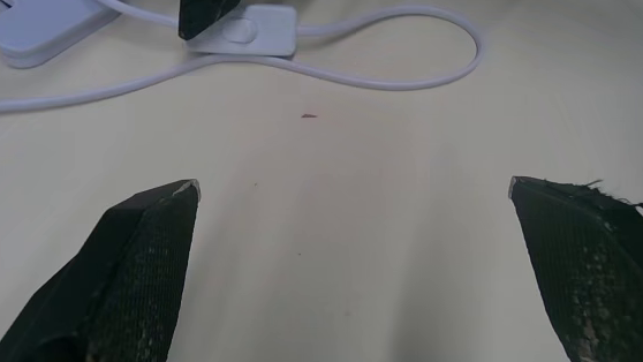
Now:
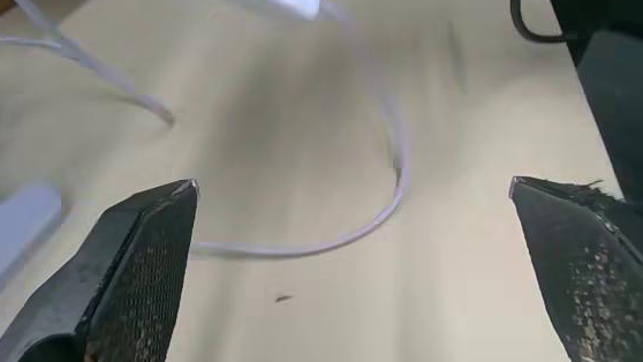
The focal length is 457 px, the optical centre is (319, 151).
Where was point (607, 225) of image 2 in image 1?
on the gripper
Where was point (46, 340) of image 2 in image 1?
on the gripper
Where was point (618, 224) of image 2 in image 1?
on the gripper
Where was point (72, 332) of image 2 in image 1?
on the gripper
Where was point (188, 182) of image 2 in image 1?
on the gripper
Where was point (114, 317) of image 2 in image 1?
on the gripper
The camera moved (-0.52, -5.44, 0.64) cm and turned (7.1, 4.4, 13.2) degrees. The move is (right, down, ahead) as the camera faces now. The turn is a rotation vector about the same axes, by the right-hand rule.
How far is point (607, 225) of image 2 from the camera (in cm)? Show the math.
In image 1: it moves with the camera, so can't triangulate
Estimated depth ≈ 7.0 cm
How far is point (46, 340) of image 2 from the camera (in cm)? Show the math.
In image 1: it moves with the camera, so can't triangulate
Estimated depth ≈ 5.5 cm
